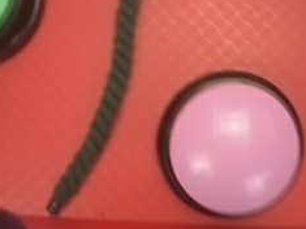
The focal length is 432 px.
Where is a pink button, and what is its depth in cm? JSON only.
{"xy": [232, 143], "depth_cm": 23.2}
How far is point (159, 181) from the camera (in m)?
0.264
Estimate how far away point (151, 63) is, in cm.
26.9
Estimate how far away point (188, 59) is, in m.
0.270
